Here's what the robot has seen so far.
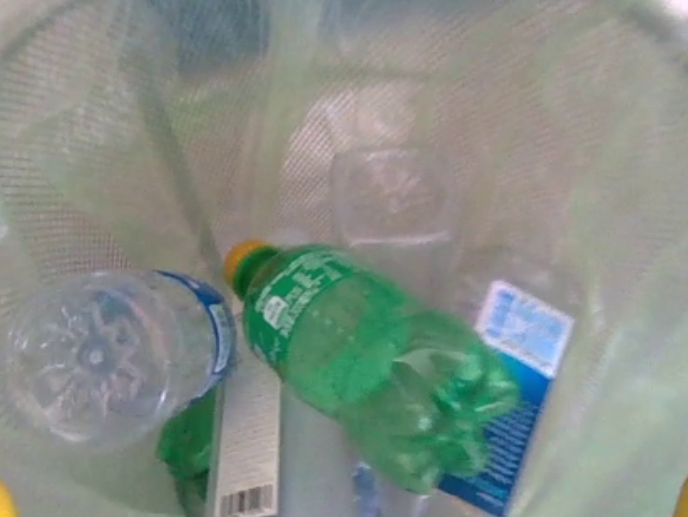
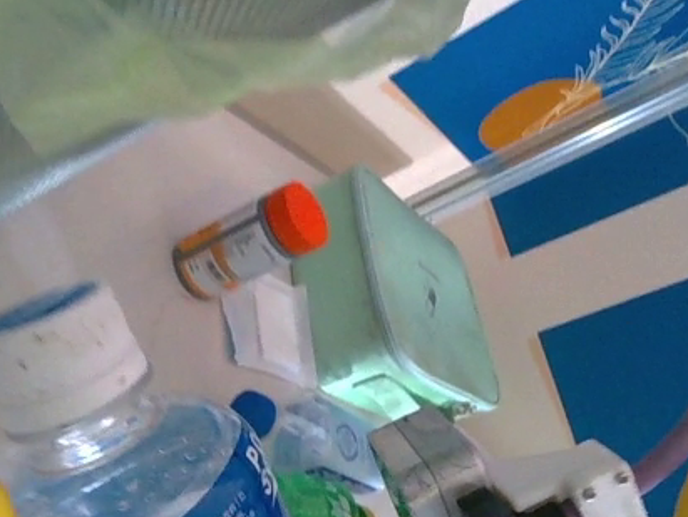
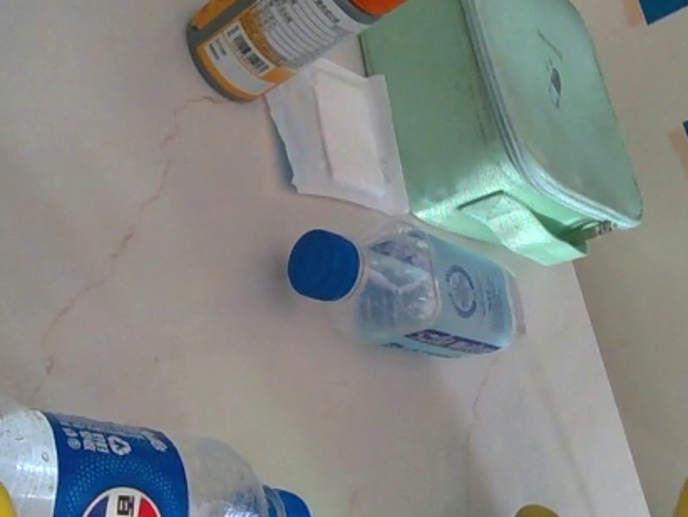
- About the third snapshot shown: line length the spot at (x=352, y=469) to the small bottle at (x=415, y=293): 9.3 cm
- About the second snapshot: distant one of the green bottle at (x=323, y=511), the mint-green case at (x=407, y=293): the mint-green case
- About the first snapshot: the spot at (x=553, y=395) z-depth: 27.6 cm
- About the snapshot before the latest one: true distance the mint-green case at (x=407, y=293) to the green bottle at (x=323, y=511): 25.8 cm
